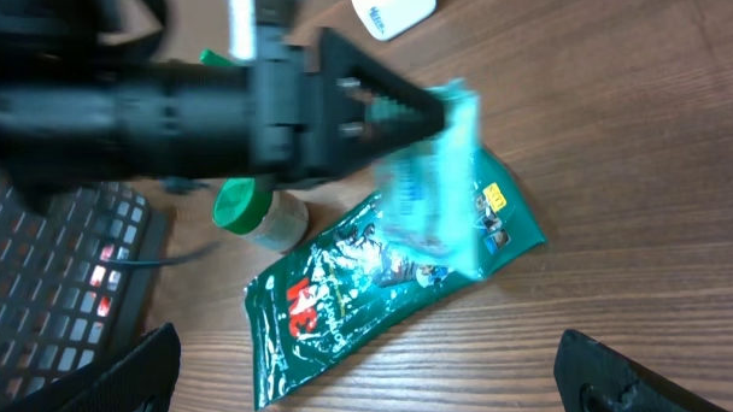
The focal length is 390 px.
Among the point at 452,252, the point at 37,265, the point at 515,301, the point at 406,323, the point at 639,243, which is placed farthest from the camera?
the point at 37,265

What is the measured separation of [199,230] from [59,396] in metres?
0.551

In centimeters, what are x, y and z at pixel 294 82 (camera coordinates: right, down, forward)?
(-3.0, -5.1, 16.2)

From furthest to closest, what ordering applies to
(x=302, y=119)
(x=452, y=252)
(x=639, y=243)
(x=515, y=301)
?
(x=515, y=301) → (x=639, y=243) → (x=452, y=252) → (x=302, y=119)

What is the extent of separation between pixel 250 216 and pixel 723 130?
369mm

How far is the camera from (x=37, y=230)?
485 mm

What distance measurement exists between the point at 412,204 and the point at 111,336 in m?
0.524

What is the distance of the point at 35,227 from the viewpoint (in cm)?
48.3

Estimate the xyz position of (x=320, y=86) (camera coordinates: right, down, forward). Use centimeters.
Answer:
(-2.0, -5.1, 16.5)

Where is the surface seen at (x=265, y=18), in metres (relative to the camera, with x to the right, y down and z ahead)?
(-0.041, -0.077, 0.159)

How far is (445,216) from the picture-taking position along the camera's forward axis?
0.666ft

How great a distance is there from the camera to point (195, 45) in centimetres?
72.0

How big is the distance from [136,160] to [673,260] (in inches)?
11.73

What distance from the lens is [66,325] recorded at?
489 millimetres

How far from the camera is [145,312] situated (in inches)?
22.30

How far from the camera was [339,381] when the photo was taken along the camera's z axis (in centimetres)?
33.3

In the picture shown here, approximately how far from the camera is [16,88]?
15.1 centimetres

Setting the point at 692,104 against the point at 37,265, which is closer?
the point at 692,104

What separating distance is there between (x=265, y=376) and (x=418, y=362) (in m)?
0.147

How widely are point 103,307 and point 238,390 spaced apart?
27.3 cm

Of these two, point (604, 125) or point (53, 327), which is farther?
point (53, 327)

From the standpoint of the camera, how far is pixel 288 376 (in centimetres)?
33.9

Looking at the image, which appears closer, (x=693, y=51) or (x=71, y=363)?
(x=693, y=51)
